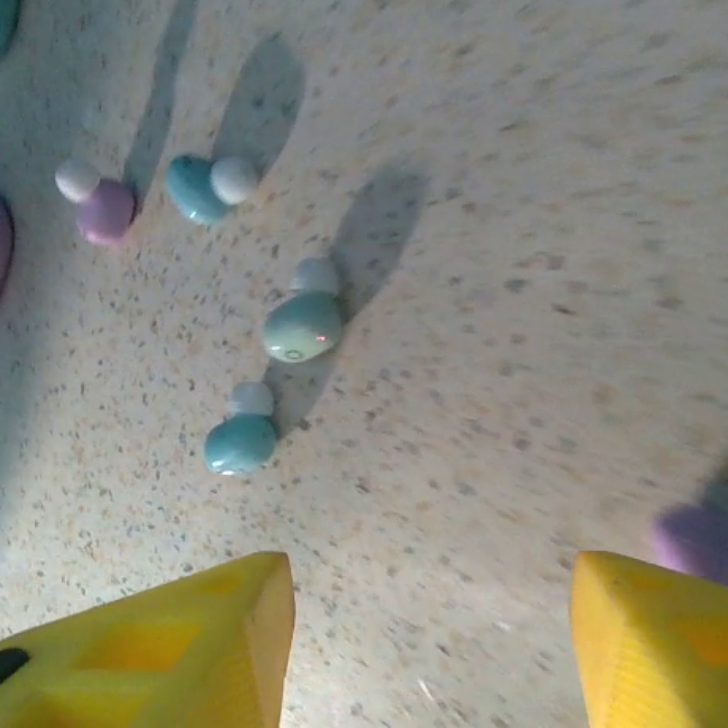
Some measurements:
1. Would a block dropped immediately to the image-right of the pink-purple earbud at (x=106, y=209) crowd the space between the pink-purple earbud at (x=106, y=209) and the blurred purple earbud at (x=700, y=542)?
yes
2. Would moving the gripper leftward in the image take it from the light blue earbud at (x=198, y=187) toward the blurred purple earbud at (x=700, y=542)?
no
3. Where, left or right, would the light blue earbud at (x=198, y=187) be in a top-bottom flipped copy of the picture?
left
